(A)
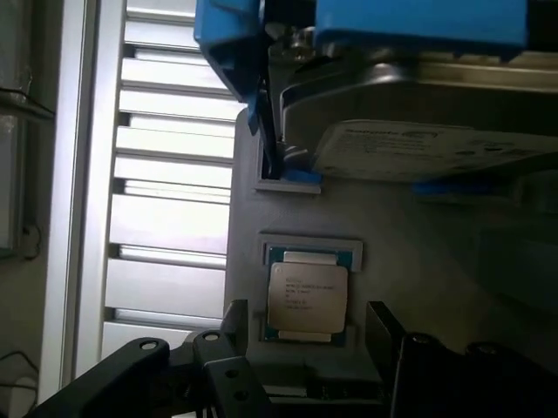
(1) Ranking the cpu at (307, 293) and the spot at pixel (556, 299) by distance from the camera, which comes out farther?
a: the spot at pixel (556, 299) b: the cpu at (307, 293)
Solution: b
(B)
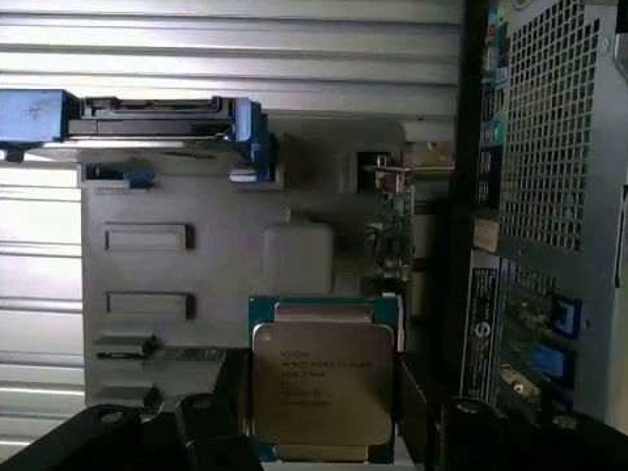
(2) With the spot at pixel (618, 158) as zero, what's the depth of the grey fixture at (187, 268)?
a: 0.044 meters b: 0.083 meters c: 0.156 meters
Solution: c
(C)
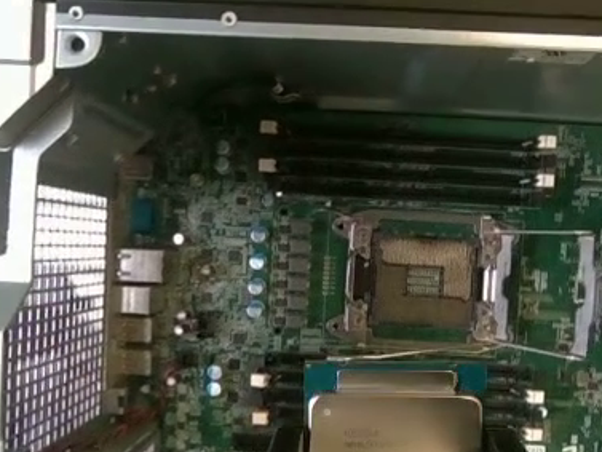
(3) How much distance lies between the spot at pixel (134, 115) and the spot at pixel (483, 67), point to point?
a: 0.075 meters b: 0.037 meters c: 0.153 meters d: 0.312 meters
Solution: c
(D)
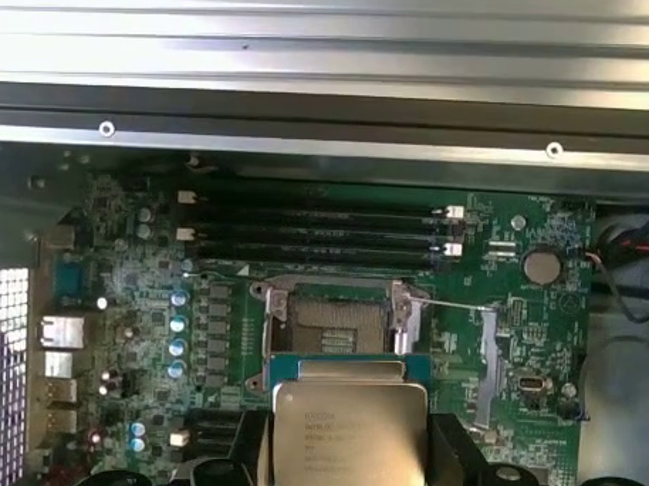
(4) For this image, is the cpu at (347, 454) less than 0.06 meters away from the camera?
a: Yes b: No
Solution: b
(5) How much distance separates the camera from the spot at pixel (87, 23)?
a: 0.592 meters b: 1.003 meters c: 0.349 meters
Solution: c
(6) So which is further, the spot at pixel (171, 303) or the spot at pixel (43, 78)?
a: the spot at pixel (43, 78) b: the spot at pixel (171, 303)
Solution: b
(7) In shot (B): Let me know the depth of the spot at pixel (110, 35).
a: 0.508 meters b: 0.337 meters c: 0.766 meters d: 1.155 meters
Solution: b
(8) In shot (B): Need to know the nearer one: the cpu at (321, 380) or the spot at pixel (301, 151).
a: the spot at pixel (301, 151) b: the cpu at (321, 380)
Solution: b
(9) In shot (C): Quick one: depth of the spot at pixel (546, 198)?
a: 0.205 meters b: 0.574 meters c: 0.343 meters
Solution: c
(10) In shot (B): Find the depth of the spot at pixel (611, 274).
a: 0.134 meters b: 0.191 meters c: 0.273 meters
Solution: b
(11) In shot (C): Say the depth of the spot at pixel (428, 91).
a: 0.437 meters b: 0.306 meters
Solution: b
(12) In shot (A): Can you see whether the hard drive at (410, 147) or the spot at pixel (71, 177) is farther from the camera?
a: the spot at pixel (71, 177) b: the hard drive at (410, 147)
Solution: a
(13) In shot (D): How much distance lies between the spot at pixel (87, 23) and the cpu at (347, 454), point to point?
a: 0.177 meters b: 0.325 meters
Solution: b
